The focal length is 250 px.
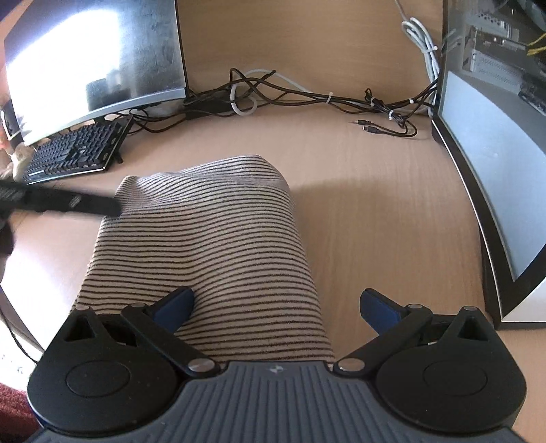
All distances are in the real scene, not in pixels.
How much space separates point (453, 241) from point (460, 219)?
0.038 metres

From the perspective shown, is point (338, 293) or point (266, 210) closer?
point (266, 210)

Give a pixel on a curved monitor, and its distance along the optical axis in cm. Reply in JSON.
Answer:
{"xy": [92, 61], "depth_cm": 29.3}

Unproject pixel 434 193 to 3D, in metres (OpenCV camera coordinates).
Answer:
(0.189, -0.045, 0.259)

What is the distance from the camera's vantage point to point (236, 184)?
16.5cm

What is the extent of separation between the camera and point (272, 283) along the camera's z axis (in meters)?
0.124

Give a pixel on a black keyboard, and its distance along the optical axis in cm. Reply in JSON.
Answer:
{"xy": [74, 150], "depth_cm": 40.7}

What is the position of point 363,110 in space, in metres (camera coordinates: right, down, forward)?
(0.162, -0.221, 0.411)

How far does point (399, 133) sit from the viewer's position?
1.156ft

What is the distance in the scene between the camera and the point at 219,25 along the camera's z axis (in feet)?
1.254

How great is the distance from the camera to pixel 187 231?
5.73 inches

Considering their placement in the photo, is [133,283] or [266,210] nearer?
[133,283]

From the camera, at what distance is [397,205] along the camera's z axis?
252 mm

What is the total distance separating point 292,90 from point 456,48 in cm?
31.2

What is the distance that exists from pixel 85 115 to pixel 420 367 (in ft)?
1.972

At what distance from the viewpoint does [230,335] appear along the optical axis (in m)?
0.116

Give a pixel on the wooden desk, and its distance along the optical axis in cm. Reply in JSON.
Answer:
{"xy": [375, 222], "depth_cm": 24.0}

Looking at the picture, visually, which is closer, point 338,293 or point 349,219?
point 338,293

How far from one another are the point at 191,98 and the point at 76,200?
449 mm

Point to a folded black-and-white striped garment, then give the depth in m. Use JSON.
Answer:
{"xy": [205, 231], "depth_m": 0.145}

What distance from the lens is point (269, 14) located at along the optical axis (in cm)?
34.8

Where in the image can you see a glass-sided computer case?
(494, 163)
